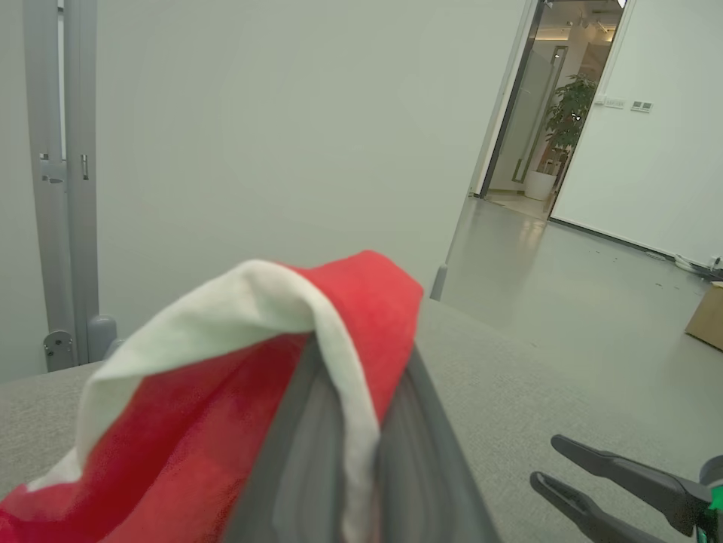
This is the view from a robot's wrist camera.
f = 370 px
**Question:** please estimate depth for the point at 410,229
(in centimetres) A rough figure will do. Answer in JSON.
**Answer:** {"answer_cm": 102}

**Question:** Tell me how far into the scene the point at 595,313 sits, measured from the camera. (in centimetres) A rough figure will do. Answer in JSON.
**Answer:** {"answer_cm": 194}

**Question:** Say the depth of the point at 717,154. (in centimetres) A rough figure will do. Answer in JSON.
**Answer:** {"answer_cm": 297}

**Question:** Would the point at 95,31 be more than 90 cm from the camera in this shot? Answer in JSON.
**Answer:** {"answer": false}

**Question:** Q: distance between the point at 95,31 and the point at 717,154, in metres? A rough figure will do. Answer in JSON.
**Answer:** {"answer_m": 4.19}

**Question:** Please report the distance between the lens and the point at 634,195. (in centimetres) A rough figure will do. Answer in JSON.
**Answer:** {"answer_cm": 343}

